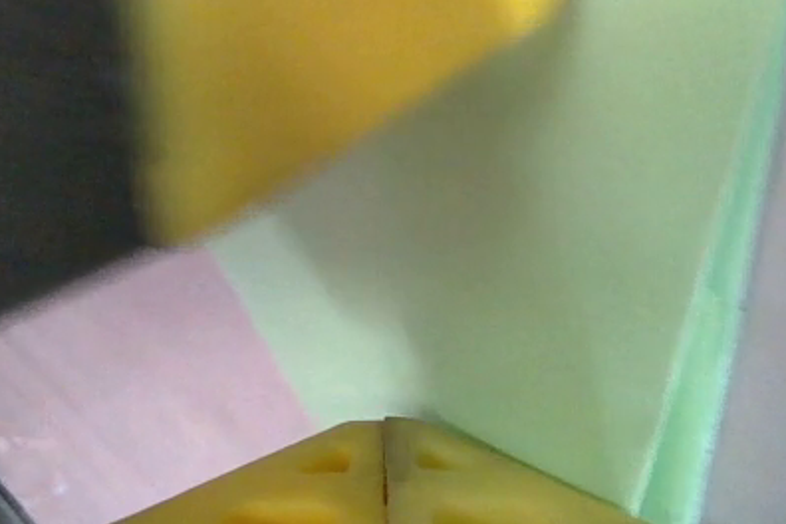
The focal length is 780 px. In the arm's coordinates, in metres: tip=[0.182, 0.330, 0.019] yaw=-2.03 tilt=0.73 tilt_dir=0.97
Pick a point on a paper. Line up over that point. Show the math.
Paper: pixel (638, 205)
Where the gripper would land: (428, 428)
Gap right in the picture ≈ 0.024 m
Gap up in the picture ≈ 0.037 m
Picture right, in the arm's axes = (cos(yaw), sin(yaw)) = (cos(-2.03), sin(-2.03)) = (-0.443, -0.896)
Picture up, in the arm's axes = (-sin(yaw), cos(yaw)) = (0.896, -0.443)
Move = gap right · picture right + gap up · picture up = 0.024 · (-0.443, -0.896) + 0.037 · (0.896, -0.443) = (0.023, -0.038) m
Target = tip + move = (0.182, 0.330) + (0.023, -0.038) = (0.205, 0.292) m
Distance to move = √(0.023² + (-0.038)²) = 0.044 m
Already lined up (within 0.02 m)? 0.044 ≥ 0.02, so no
